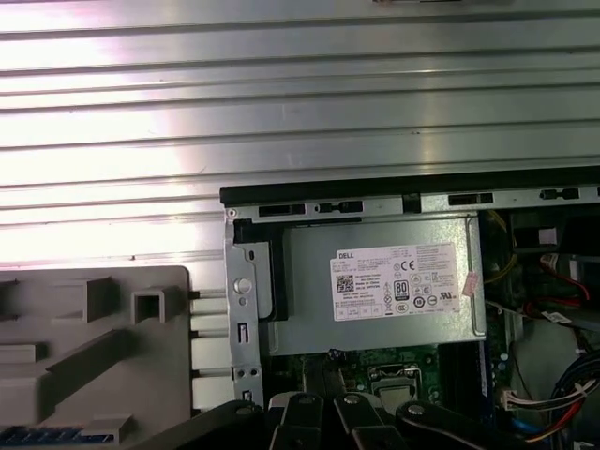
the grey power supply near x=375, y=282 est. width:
7.6 centimeters
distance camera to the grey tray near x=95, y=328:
36.8 centimeters
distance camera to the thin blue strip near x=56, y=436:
35.2 centimeters
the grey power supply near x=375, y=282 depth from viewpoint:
22.5 centimeters
